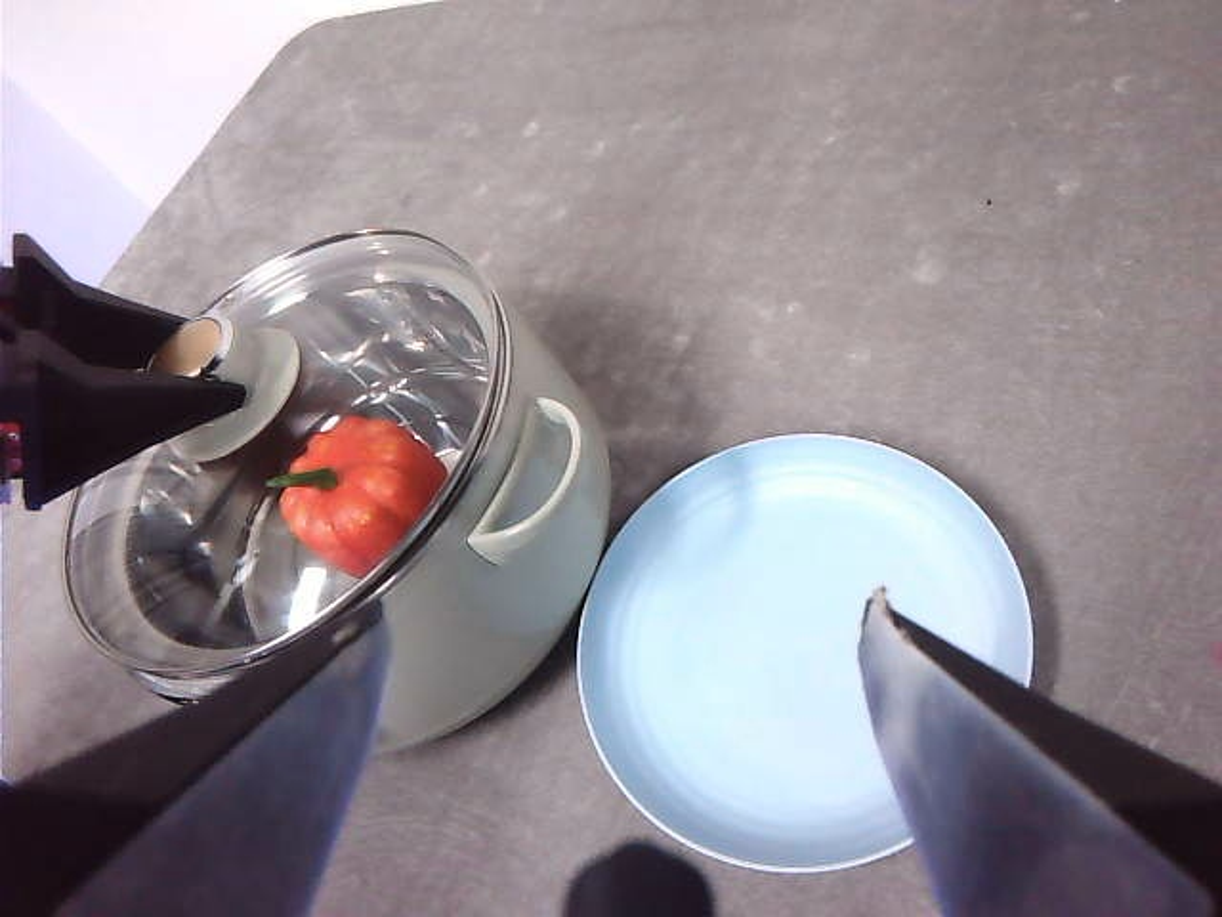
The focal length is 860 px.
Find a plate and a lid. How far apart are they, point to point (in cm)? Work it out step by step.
Plate: at (722, 698), depth: about 39.9 cm
Lid: at (193, 581), depth: about 43.6 cm
Gap in the image plane: about 26.7 cm
Depth gap = 43.6 - 39.9 = 3.7 cm
Distance = sqrt(gap in the image plane^2 + depth gap^2) = sqrt(26.7^2 + 3.7^2) = 27.0 cm
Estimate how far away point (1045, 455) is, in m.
0.40
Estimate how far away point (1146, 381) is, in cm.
40.1
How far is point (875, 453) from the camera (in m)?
0.41
